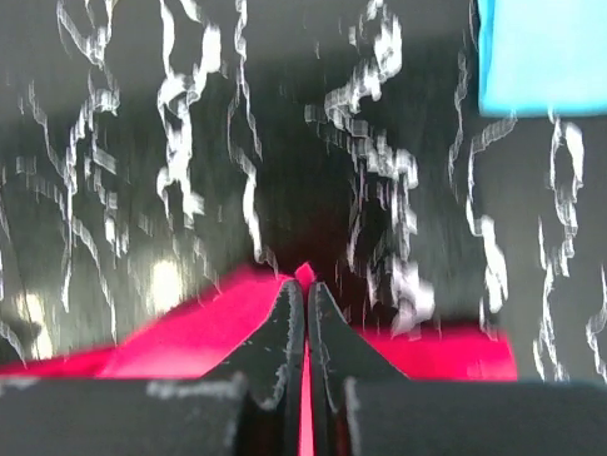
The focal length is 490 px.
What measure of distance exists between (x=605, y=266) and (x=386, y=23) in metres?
0.198

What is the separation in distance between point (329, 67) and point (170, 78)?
97 mm

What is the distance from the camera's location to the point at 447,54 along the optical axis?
28.6 cm

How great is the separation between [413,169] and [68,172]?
21.7 cm

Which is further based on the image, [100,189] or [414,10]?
[100,189]

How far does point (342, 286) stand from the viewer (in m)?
0.308

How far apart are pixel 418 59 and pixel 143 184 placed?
0.606ft

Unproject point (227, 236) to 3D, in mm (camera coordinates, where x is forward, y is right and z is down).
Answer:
(309, -48, 5)

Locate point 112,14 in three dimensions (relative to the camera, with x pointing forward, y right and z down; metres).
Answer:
(0.298, -0.116, -0.130)

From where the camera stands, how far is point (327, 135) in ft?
0.974

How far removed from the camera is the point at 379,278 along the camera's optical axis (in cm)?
30.6

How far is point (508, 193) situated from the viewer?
0.294 metres

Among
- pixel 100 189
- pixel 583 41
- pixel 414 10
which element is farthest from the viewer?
pixel 100 189

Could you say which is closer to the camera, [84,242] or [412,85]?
[412,85]

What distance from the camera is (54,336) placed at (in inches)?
12.88

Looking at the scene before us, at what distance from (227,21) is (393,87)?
4.21 inches

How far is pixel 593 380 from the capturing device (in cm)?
30.3

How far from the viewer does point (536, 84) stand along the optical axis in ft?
0.871

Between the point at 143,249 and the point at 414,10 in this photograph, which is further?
the point at 143,249

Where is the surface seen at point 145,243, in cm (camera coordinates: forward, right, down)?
(31.4, -10.1, 1.0)

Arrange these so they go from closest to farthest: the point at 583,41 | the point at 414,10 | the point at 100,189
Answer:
the point at 583,41, the point at 414,10, the point at 100,189

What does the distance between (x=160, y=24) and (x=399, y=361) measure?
0.245m

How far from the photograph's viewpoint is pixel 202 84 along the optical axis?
11.77 inches
